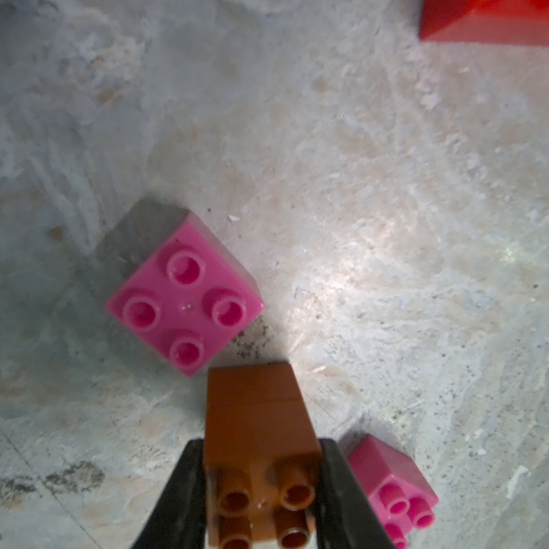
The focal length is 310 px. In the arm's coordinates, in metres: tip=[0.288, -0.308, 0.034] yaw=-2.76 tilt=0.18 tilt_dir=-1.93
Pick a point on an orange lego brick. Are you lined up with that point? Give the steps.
Orange lego brick: pixel (260, 427)
Spot straight below the gripper: (258, 452)
Gap right in the picture ≈ 0.000 m
Gap up in the picture ≈ 0.013 m
Picture right, in the arm's axes = (cos(yaw), sin(yaw)) = (cos(-2.76), sin(-2.76)) = (-0.928, -0.372)
Picture up, in the arm's axes = (-sin(yaw), cos(yaw)) = (0.372, -0.928)
Move = gap right × picture right + gap up × picture up = 0.000 × (-0.928, -0.372) + 0.013 × (0.372, -0.928) = (0.005, -0.012) m
Target = tip + move = (0.288, -0.308) + (0.005, -0.012) = (0.293, -0.320) m
Length of the move = √(0.005² + (-0.012)²) = 0.013 m
Lined up (within 0.02 m)? 0.013 < 0.02, so yes
